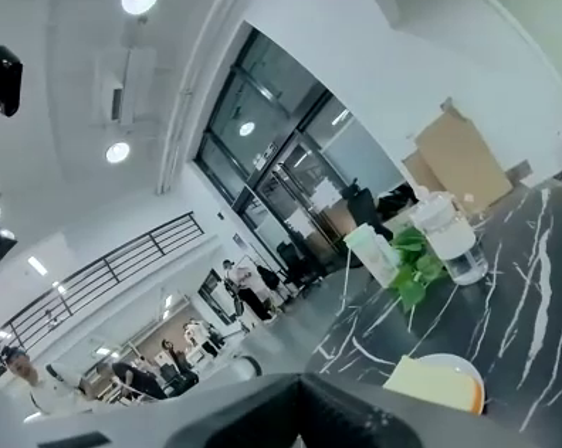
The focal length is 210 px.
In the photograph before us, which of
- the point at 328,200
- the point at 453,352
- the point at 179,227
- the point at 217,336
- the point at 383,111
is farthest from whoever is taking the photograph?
the point at 179,227

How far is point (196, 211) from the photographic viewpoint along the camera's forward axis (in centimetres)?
561.8

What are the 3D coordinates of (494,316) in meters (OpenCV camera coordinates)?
(0.310, 0.119, 0.205)

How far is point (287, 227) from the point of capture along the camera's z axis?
14.858 feet

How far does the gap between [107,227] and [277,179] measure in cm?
414.7

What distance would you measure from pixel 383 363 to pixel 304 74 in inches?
158.47

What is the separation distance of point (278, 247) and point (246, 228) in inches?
37.43

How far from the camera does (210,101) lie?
14.182 ft

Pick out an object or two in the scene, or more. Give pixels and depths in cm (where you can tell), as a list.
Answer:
- bread (426, 384)
- plate (469, 369): 16.5 cm

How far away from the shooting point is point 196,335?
470.8cm

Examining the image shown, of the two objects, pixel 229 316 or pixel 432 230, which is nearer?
pixel 432 230

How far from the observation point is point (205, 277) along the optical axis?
5935 mm

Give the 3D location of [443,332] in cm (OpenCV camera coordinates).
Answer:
(26.5, 16.6, 26.2)

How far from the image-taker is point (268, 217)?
15.446 feet

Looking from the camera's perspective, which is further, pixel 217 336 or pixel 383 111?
pixel 217 336

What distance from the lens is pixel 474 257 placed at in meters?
0.305

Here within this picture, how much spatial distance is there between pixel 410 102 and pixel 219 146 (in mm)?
3934

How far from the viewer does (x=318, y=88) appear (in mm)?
3238
